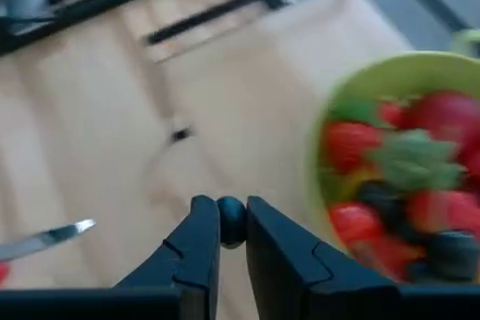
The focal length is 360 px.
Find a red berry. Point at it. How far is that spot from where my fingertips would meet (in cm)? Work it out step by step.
Where the fingertips would meet: at (239, 218), depth ≈ 10.9 cm
Red berry: at (353, 138), depth ≈ 20.1 cm
Forward = object depth − fingertip depth = 20.1 − 10.9 = 9.2 cm
Right of the fingertips ≈ 7.4 cm
Down from the fingertips ≈ -3.0 cm
Distance = √(forward² + right² + down²) = √(9.2² + 7.4² + (-3.0)²) = 12.2 cm
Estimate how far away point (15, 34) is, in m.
0.48
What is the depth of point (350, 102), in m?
0.21
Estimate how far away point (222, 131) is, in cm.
27.2
